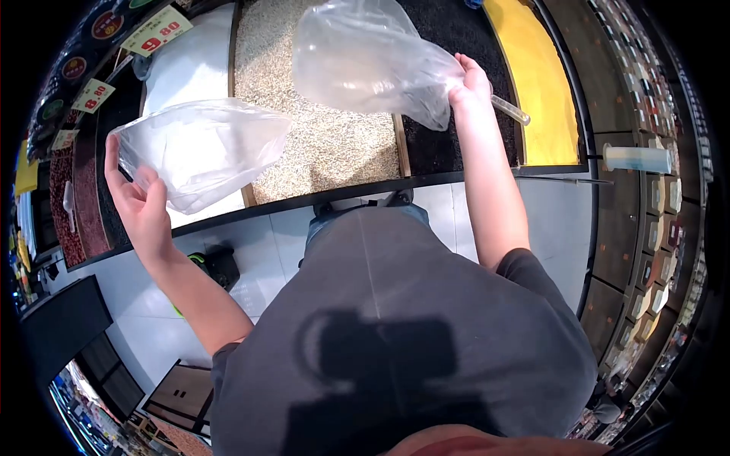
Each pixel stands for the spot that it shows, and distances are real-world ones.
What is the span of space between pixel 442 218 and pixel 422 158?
3.327 ft

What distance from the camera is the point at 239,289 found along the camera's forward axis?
5.189 feet

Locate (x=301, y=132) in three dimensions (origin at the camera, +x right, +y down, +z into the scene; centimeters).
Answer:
(-15.6, -24.5, 49.9)

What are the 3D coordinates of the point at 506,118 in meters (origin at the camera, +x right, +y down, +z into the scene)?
(0.405, -0.342, 0.526)

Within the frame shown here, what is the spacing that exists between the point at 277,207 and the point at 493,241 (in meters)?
0.505

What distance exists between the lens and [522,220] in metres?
0.302

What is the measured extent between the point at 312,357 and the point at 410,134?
0.527 meters

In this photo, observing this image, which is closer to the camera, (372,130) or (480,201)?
(480,201)

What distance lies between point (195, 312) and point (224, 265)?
1.370m

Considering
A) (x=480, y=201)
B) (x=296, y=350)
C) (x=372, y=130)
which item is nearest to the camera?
(x=296, y=350)

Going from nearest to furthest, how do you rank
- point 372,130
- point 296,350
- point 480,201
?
point 296,350
point 480,201
point 372,130

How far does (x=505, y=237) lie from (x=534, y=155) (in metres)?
0.498

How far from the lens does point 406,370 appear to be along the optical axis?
16.4cm

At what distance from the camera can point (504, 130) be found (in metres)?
0.543

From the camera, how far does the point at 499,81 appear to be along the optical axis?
1.565ft

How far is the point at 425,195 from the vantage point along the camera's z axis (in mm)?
1562

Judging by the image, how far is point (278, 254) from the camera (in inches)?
59.76

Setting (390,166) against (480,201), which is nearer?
(480,201)

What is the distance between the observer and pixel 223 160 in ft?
1.099

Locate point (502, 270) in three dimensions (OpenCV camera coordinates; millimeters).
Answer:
(180, 46, 269)

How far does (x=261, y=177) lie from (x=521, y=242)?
1.962ft

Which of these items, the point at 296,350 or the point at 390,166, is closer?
the point at 296,350

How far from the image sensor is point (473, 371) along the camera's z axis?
150 mm
